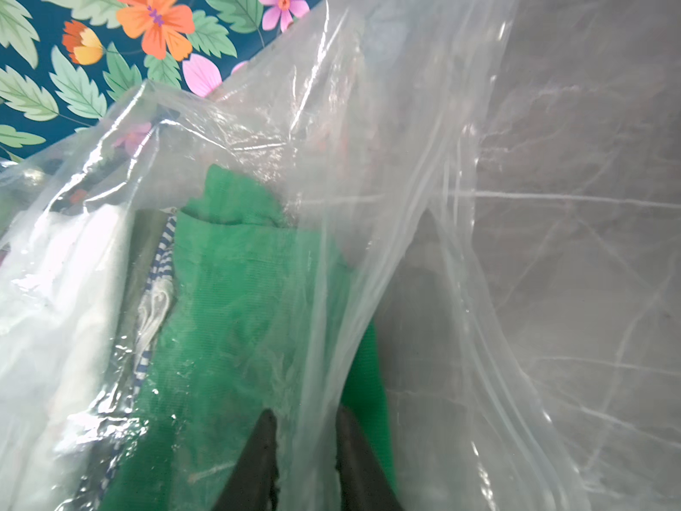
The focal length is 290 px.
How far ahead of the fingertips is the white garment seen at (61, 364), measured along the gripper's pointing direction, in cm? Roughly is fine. 7
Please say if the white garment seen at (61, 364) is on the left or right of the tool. left
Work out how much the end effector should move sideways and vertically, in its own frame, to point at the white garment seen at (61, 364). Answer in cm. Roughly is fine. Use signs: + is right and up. [-15, -5]
